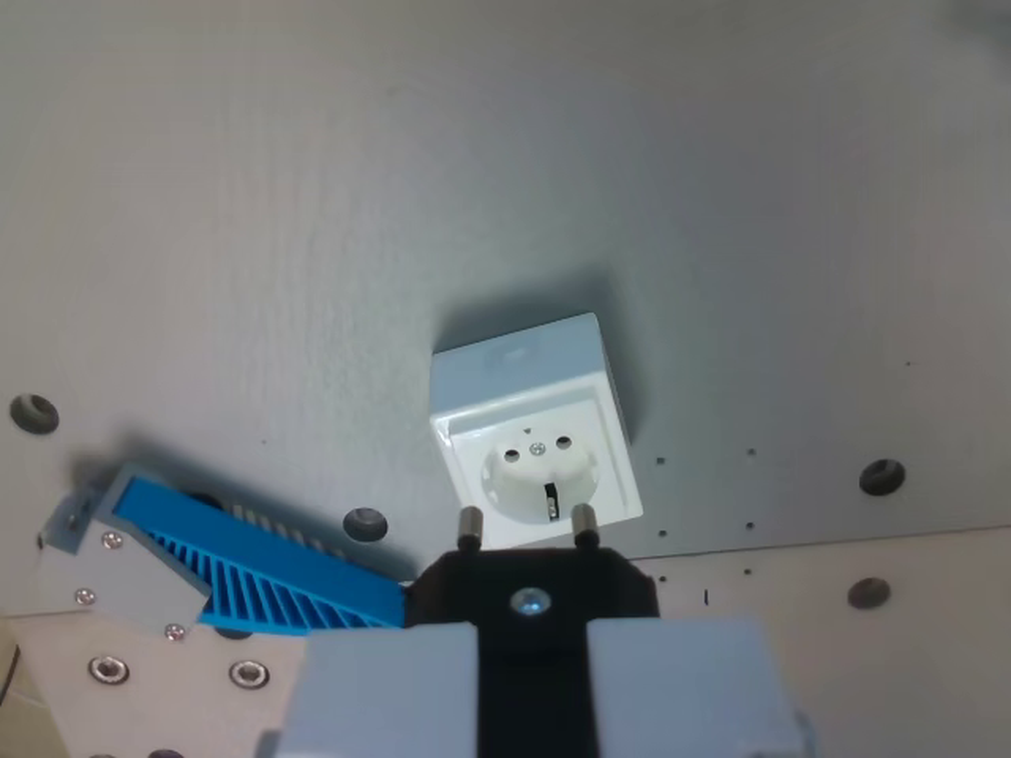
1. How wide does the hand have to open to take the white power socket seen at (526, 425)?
Around 6.1 cm
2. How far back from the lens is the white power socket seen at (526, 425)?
Around 31.4 cm
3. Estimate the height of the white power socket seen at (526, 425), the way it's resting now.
Around 4.8 cm
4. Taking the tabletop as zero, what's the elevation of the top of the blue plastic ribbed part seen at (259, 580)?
Around 3.2 cm
